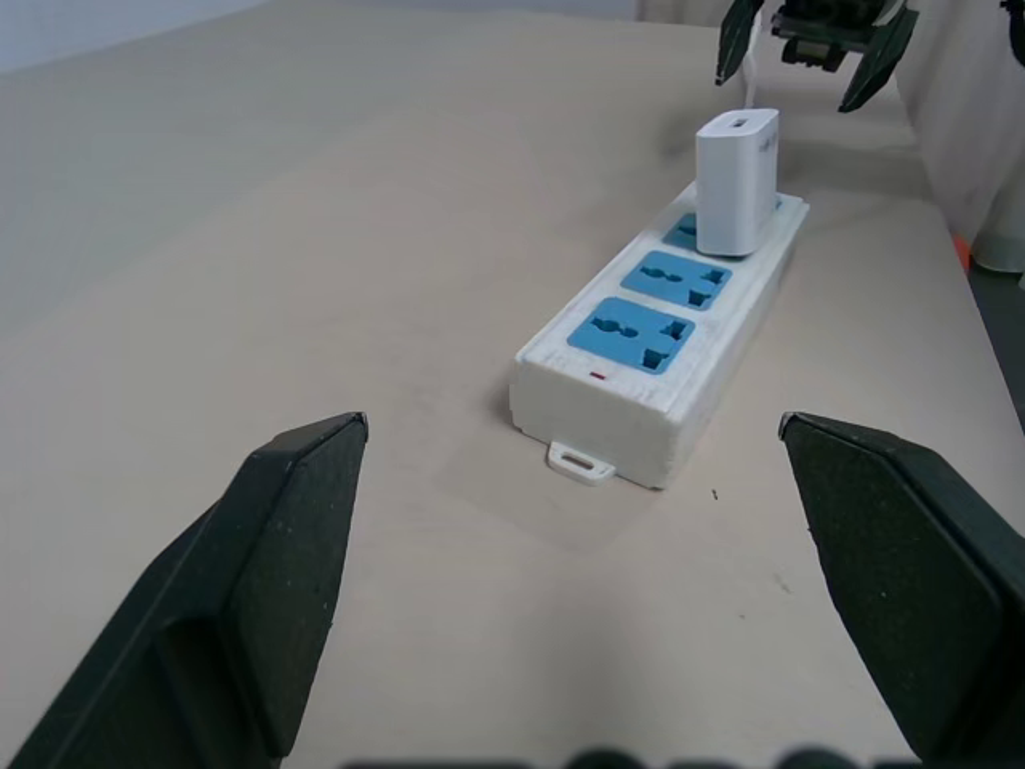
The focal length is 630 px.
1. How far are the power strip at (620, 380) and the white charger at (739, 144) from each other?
Looks like 100 mm.
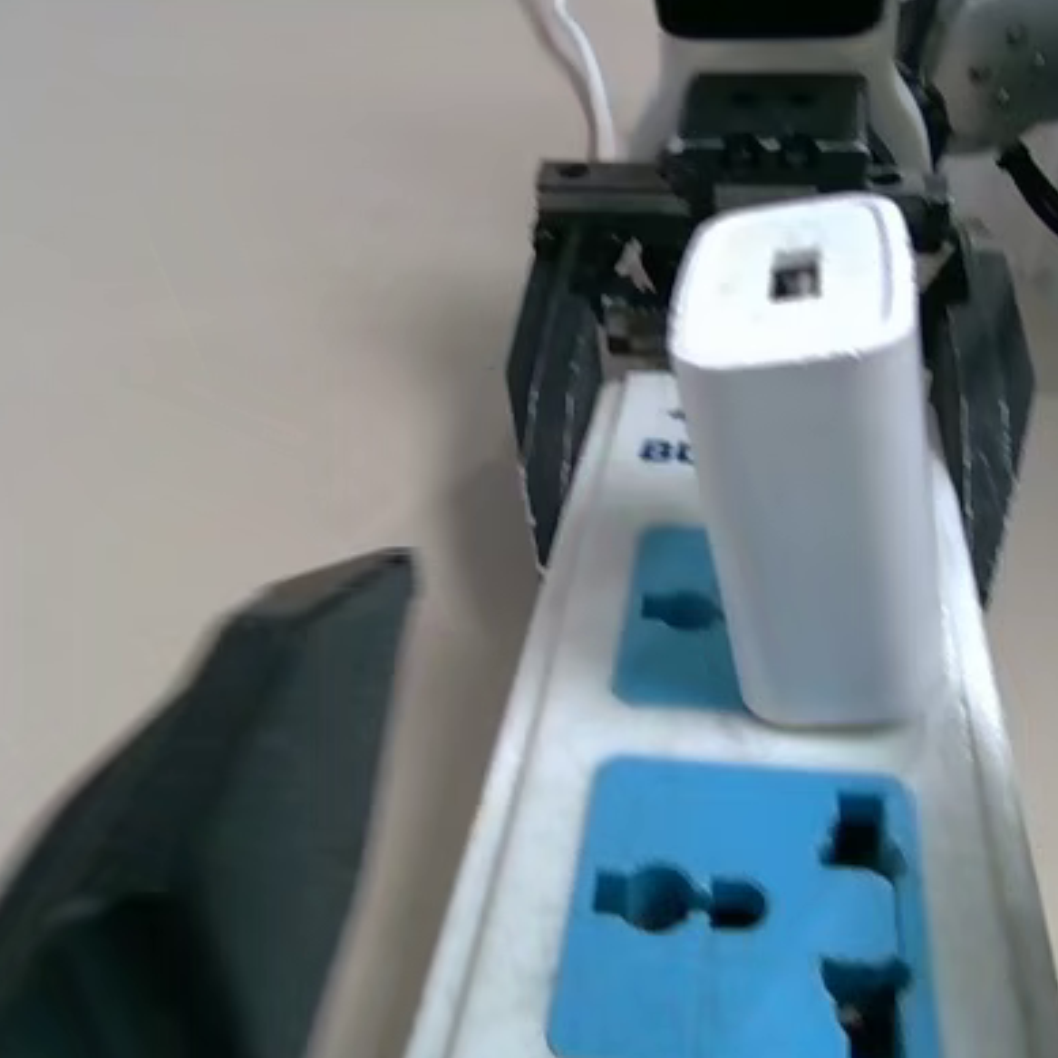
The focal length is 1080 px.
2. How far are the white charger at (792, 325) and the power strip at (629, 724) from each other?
Looks like 45 mm.
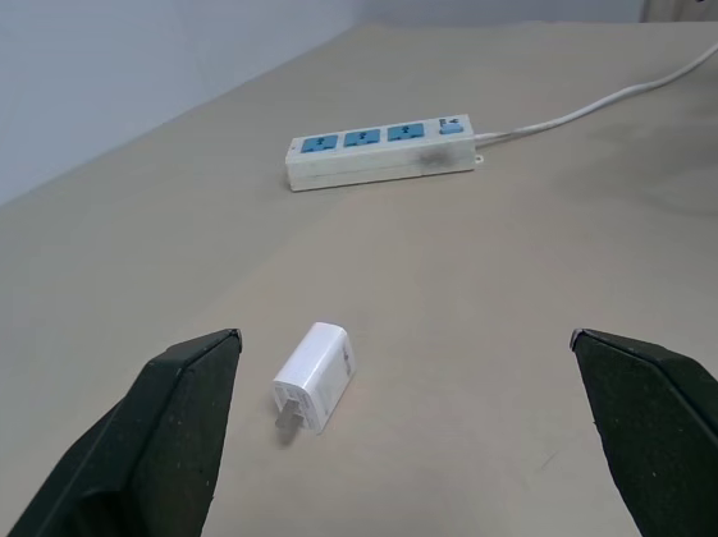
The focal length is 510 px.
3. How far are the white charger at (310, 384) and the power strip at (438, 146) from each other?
Looks like 276 mm.
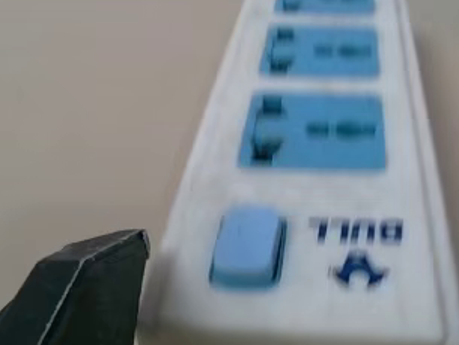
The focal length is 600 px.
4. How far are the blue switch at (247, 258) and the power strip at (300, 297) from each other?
Looks like 12 mm.
